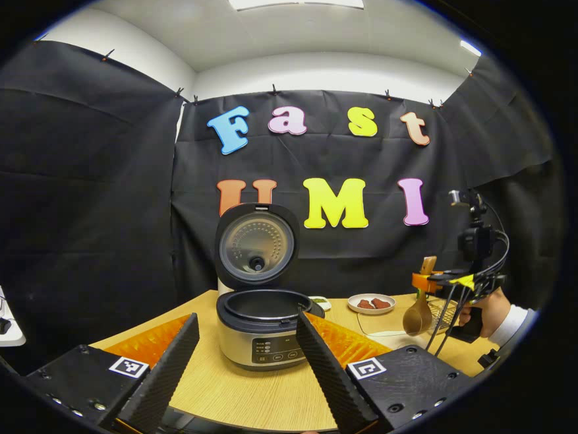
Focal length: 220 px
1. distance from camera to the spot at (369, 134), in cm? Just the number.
111.8
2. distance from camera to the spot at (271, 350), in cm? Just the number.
31.3
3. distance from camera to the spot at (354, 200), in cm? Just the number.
109.7
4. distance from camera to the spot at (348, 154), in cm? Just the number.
112.0
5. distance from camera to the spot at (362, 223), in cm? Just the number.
108.0
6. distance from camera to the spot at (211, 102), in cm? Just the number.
113.1
